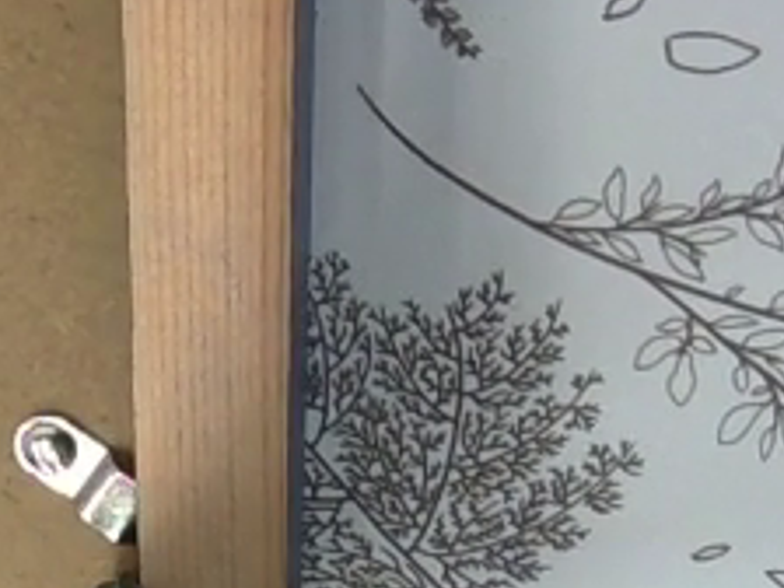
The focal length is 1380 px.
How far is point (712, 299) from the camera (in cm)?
14.0
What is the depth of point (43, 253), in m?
0.143
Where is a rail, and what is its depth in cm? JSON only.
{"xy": [208, 40], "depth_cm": 12.5}
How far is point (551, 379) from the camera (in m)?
0.146
